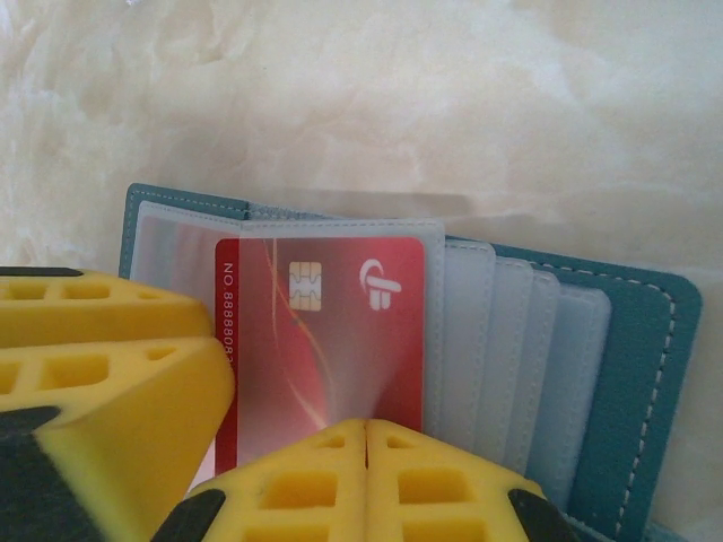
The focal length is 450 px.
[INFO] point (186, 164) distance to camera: 5.6 in
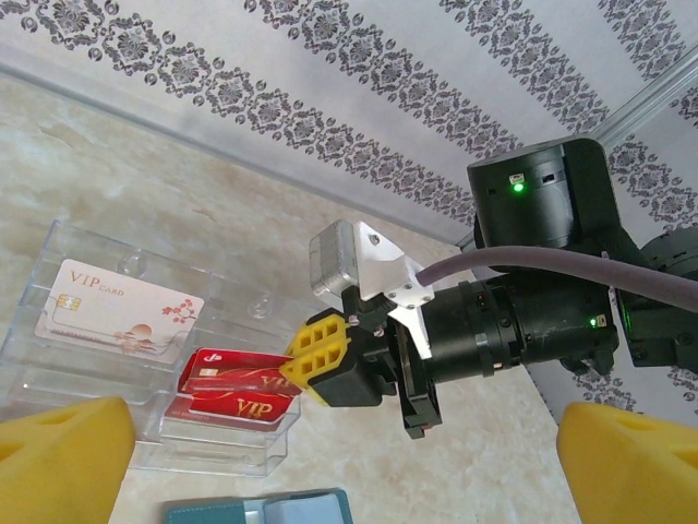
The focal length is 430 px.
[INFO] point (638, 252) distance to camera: 8.6 in
